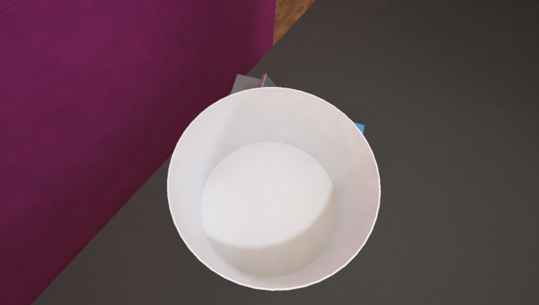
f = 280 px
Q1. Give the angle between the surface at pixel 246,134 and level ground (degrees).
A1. 83

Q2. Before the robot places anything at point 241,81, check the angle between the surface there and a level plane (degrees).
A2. 0

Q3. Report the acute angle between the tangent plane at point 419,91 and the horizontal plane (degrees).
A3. 0

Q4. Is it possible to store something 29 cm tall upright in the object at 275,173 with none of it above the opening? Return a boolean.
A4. False

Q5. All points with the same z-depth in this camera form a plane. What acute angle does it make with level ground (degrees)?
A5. 25

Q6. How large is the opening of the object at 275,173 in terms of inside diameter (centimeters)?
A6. 24

